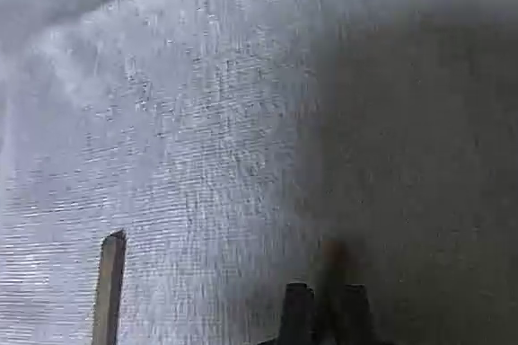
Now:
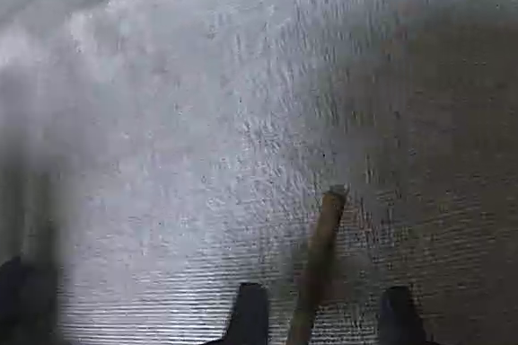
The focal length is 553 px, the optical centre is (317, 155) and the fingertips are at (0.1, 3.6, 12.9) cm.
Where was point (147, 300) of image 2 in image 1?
out of view
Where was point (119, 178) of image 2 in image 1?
[96, 210]
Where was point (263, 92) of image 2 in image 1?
[254, 124]
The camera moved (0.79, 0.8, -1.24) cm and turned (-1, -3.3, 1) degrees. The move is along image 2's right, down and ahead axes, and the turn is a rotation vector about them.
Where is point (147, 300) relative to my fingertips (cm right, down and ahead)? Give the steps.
Match in image 1: out of view, so can't triangulate
Depth by eye ≈ 16.1 cm
Right of the camera ≈ -5.3 cm
Down from the camera ≈ 4.5 cm
From the fingertips = (right, down, depth) − fingertips = (-5.3, 4.5, 16.1) − (0.1, 3.6, 12.9) = (-5.4, 0.9, 3.2) cm
If I closed now, would that point be between the fingertips? no
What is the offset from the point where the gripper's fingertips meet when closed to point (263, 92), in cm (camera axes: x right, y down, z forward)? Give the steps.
Match in image 1: (254, 124)
Lens distortion: small
Without the rotation = (254, 124) rotated by (1, 3.3, -1) degrees = (285, 115)
Parallax in y = 115 − 92 = 23 px
Pixels from centre = 115 − 155 = -40 px
Depth = (focal length × move down − pixels from centre × move ahead) ÷ parallax = (553 × 0.8 − (-40) × (-1.24)) ÷ 23 = (442.4 − 49.6) ÷ 23 = 392.8 ÷ 23 = 17.1 cm
Right of the camera = (x − centre x) × depth ÷ focal length = (263 − 317) × 17.1 ÷ 553 = -1.7 cm
Down from the camera = (y − centre y) × depth ÷ focal length = (92 − 155) × 17.1 ÷ 553 = -1.9 cm
From the fingertips = (right, down, depth) − fingertips = (-1.7, -1.9, 17.1) − (0.1, 3.6, 12.9) = (-1.8, -5.5, 4.2) cm
If I closed now, would that point be between the fingertips? no
